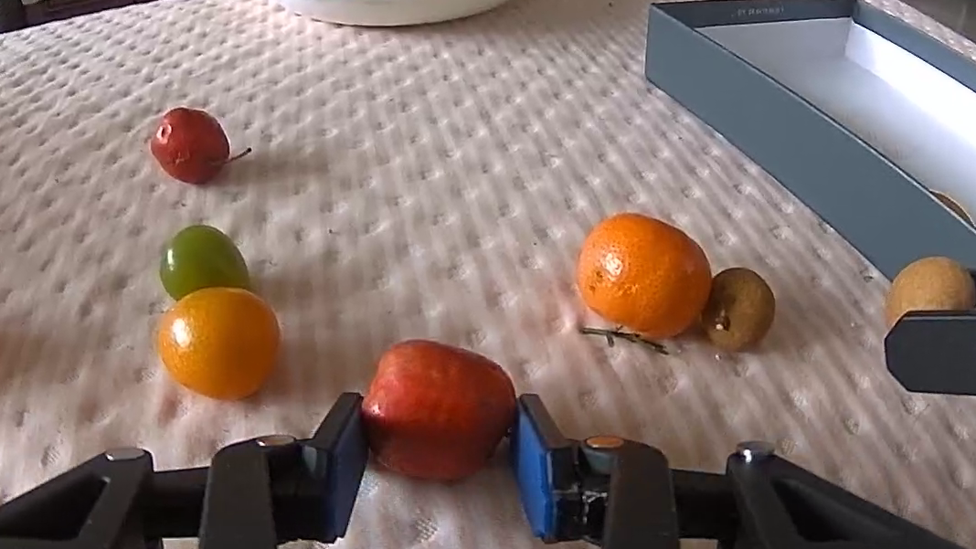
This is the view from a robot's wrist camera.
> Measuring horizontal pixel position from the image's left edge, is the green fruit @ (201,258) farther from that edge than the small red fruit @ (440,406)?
no
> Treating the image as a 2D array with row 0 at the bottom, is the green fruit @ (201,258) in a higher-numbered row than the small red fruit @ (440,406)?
yes
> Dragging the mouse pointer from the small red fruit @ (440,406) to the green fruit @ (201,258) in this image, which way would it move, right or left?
left
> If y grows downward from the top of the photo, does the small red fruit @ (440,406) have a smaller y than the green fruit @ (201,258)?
no
